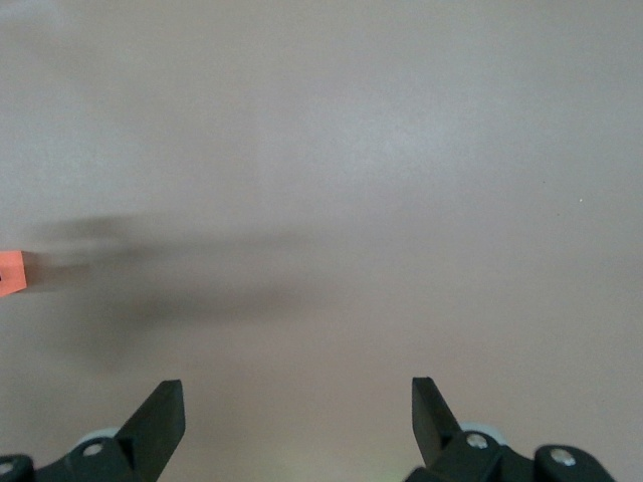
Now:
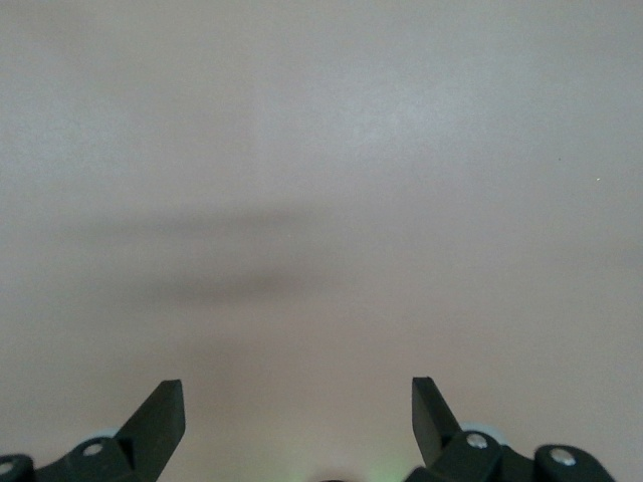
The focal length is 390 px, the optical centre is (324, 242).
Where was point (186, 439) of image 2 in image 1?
[189, 455]
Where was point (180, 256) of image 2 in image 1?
[186, 275]
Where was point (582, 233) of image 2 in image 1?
[568, 251]
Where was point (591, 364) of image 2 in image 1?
[583, 378]
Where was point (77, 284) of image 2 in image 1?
[88, 302]
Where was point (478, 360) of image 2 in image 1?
[473, 375]
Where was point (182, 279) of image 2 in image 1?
[188, 297]
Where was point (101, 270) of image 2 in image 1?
[111, 289]
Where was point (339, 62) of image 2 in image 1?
[336, 94]
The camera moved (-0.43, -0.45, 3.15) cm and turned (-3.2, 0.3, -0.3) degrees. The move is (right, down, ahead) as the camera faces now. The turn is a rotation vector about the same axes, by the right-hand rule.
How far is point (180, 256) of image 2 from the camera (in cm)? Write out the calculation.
In image 1: (186, 275)
Lens distortion: small
With the camera's turn undone = (186, 275) rotated by (3.2, -0.3, 0.3) degrees = (184, 252)
Shift in x = 184 - 180 = 4 px, too small to triangulate
Depth by eye ≈ 59.7 cm
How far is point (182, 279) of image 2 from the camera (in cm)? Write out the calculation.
In image 1: (188, 297)
Lens distortion: small
With the camera's turn undone = (188, 297) rotated by (3.2, -0.3, 0.3) degrees = (186, 274)
Shift in y = 274 - 279 = -5 px, too small to triangulate
Depth by eye ≈ 60.5 cm
